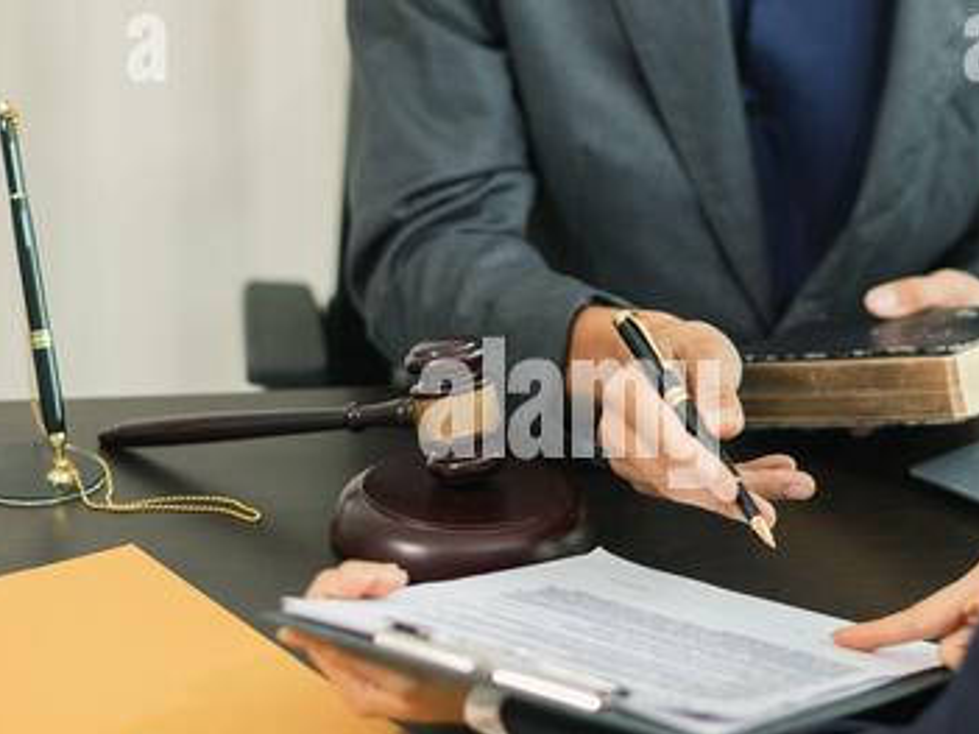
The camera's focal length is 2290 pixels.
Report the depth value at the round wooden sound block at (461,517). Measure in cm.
about 114.8 cm

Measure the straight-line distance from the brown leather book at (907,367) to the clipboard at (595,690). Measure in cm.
about 41.7 cm

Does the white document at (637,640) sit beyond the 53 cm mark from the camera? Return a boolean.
true

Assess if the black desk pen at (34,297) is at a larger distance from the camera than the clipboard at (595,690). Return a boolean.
true

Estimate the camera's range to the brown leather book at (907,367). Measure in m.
about 1.266 m

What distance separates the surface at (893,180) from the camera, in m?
about 1.534 m

